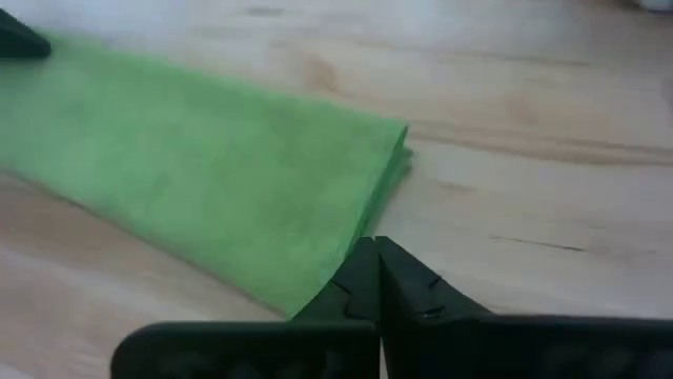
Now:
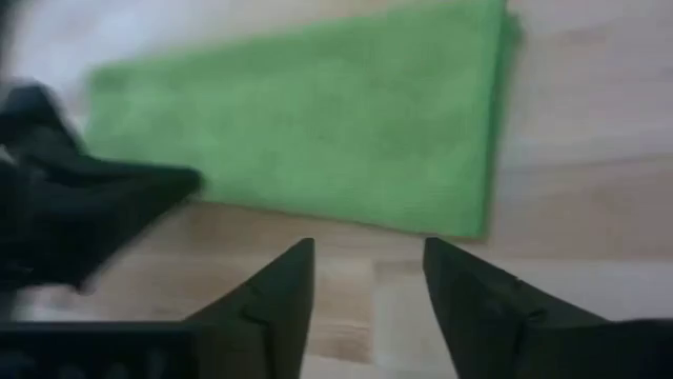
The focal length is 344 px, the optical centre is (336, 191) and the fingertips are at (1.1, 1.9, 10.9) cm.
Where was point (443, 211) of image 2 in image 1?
[296, 290]
